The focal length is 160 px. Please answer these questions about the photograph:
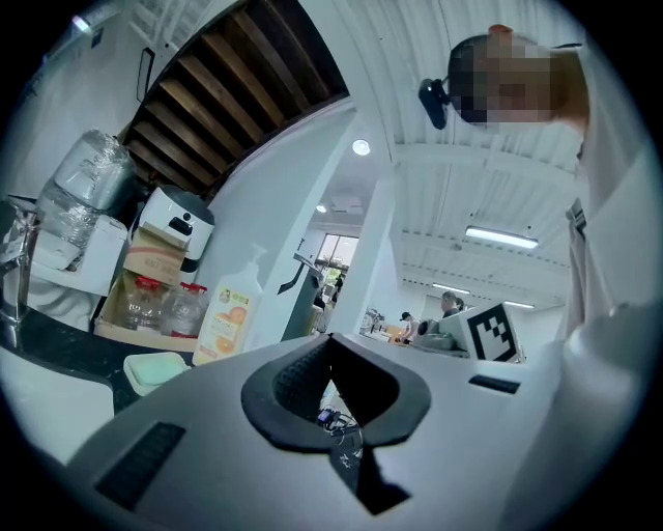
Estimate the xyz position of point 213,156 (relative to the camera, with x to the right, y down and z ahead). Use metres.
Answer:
(-1.245, -1.137, 1.231)

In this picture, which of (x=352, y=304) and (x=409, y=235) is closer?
(x=352, y=304)

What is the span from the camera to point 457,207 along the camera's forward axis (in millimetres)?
1834

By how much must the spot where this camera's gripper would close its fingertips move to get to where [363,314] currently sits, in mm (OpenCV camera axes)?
(284, 421, 1258)

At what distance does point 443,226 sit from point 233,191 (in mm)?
3112

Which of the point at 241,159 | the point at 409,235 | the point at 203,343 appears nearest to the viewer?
the point at 203,343

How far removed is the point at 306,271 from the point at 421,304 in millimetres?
3925

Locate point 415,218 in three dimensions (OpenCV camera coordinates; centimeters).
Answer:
(147.2, -77.5, 246.2)

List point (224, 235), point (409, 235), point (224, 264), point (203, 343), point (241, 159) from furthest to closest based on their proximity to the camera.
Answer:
point (409, 235) → point (241, 159) → point (224, 235) → point (224, 264) → point (203, 343)

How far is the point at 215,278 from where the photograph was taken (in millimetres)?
913

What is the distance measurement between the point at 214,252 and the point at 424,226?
3.062 meters

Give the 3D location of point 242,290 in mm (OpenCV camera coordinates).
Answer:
(-184, 59, 298)

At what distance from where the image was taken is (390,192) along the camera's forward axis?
5.299 ft

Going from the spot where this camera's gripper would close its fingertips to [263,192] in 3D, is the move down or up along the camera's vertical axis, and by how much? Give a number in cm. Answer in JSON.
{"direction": "up", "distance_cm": 58.3}

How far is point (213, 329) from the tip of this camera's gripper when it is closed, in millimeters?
308

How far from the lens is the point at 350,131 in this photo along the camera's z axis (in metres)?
1.002

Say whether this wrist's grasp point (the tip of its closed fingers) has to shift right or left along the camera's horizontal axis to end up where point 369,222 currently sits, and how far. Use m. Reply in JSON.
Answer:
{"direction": "right", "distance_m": 0.390}

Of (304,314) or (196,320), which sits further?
(304,314)

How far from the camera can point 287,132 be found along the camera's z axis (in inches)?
57.72

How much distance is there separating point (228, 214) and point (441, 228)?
122.20 inches

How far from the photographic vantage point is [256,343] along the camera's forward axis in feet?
3.077

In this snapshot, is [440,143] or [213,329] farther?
[440,143]

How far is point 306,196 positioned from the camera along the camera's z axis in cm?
80.9

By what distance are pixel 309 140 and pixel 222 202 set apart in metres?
1.123

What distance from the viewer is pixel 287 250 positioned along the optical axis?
75.6 cm

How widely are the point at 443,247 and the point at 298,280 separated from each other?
8.996ft

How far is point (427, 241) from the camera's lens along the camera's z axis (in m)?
2.740
